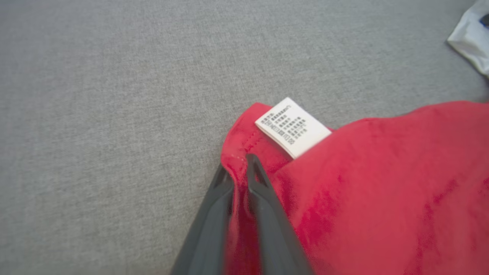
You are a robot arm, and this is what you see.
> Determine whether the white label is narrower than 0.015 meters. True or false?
False.
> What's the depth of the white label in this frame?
0.104 meters.
